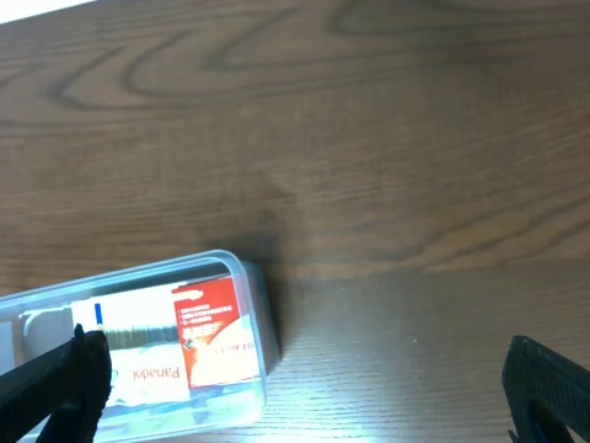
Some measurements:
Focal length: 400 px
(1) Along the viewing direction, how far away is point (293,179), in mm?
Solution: 402 millimeters.
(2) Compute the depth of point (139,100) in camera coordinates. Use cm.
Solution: I'd say 45 centimeters.
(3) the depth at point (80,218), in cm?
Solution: 45 centimeters, roughly.
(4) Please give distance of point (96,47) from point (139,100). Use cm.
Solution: I get 9 centimeters.
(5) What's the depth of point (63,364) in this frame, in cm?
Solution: Close to 8 centimeters.
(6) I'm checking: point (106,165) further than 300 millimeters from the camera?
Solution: yes
